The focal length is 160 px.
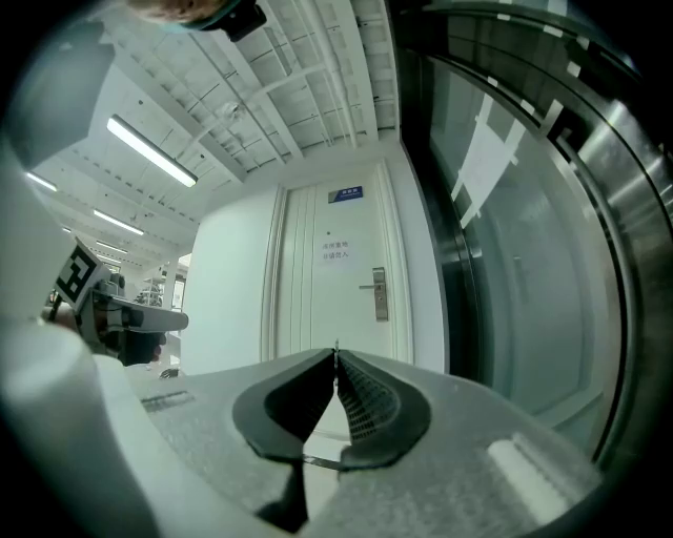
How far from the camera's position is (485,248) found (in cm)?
54.1

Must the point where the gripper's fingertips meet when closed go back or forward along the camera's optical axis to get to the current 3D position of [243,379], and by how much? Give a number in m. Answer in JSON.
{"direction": "back", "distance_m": 0.050}

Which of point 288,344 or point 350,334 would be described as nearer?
point 350,334

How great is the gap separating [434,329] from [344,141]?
6.180 ft

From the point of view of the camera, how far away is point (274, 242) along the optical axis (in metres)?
1.277

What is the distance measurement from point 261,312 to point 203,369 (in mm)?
1074

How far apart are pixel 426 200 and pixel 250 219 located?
5.157ft

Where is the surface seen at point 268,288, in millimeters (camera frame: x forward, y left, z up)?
(1165, 536, -162)

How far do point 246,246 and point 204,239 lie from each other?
94.5cm

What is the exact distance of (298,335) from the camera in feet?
3.447

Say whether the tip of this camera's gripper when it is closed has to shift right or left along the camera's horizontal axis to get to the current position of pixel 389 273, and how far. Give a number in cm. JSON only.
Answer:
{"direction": "right", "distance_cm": 32.7}

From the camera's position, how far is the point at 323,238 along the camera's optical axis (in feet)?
3.912

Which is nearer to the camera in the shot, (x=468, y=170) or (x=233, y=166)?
(x=468, y=170)

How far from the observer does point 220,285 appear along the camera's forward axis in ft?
4.442

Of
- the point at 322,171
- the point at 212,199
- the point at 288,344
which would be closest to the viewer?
the point at 288,344

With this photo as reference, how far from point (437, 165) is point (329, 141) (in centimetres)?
117.4

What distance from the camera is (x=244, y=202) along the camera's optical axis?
160.4 cm

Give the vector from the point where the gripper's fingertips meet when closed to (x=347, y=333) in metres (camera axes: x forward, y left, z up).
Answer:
(0.852, -0.068, -0.365)

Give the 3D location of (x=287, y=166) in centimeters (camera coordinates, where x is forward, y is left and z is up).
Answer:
(155.9, 56.3, 113.5)

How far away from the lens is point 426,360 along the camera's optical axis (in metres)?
0.744

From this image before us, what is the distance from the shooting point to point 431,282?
0.854 m

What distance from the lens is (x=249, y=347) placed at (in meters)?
1.077

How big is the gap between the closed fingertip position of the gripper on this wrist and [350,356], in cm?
1.9

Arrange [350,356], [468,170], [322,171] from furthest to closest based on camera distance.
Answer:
[322,171] → [468,170] → [350,356]

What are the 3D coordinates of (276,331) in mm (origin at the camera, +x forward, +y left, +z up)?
(1100, 464, -481)

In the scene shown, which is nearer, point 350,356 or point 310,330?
point 350,356

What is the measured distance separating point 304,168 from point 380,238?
43.70 inches
